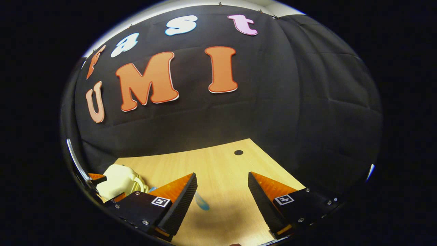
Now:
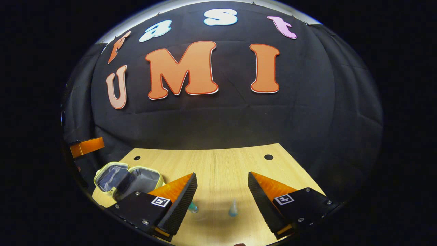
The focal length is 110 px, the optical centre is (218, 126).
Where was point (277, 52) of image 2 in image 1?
[233, 51]
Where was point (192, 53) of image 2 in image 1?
[153, 66]
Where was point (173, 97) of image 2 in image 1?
[142, 107]
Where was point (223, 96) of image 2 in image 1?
[185, 101]
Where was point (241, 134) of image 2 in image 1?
[208, 134]
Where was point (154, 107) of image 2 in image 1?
[128, 118]
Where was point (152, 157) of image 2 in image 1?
[134, 164]
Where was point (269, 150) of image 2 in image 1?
[239, 145]
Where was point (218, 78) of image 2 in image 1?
[178, 85]
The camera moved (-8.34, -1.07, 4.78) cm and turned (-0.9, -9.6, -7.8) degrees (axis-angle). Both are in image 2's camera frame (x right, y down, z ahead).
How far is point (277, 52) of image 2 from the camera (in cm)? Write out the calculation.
Match in image 1: (233, 51)
Lens distortion: too large to triangulate
Depth by eye ~ 38.2 cm
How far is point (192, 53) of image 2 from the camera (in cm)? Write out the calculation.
Match in image 1: (153, 66)
Lens distortion: too large to triangulate
Depth by eye ~ 38.3 cm
